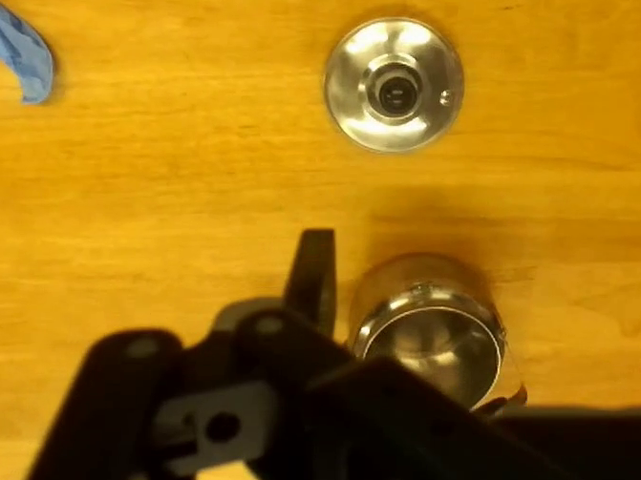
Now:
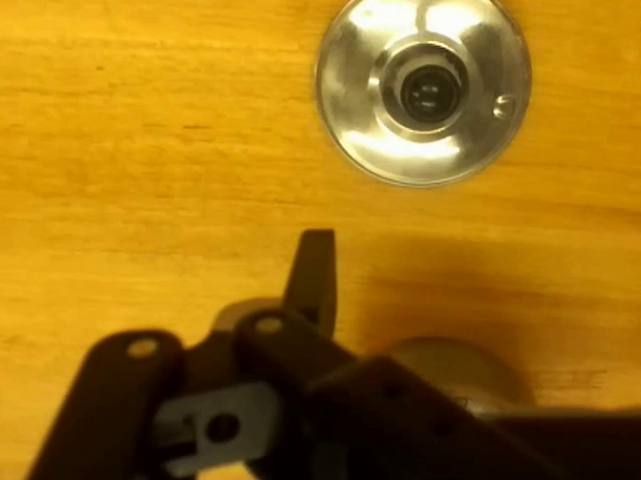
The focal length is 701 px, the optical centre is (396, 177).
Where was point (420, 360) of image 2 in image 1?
[408, 267]
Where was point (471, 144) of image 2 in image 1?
[428, 123]
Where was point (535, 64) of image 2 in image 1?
[466, 68]
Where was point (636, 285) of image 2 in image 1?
[550, 207]
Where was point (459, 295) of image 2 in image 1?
[432, 223]
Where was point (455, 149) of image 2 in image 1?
[418, 127]
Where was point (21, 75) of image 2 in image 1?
[134, 103]
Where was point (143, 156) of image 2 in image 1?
[216, 148]
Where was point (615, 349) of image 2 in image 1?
[541, 252]
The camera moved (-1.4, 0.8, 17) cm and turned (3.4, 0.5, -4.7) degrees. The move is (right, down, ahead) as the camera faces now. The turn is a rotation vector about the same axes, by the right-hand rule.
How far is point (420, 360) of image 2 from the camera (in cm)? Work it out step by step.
In image 1: (408, 267)
Lens distortion: small
Corrected for the turn = (408, 267) rotated by (-3.4, -0.5, 4.7) degrees = (393, 310)
Parallax in y = 310 - 360 = -50 px
Pixels from centre = 310 - 177 = 133 px
Depth = (focal length * move down - pixels from centre * move ahead) / parallax = (701 * 0.8 - 133 * 17) / (-50) = (560.8 - 2261) / (-50) = -1700.2 / (-50) = 34.0 cm
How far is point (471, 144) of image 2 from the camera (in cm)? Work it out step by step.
In image 1: (428, 123)
Lens distortion: small
Corrected for the turn = (428, 123) rotated by (-3.4, -0.5, 4.7) degrees = (424, 167)
Parallax in x = 424 - 471 = -47 px
Pixels from centre = 424 - 396 = 28 px
Depth = (focal length * move right - pixels from centre * move ahead) / parallax = (701 * (-1.4) - 28 * 17) / (-47) = (-981.4 - 476) / (-47) = -1457.4 / (-47) = 31.0 cm
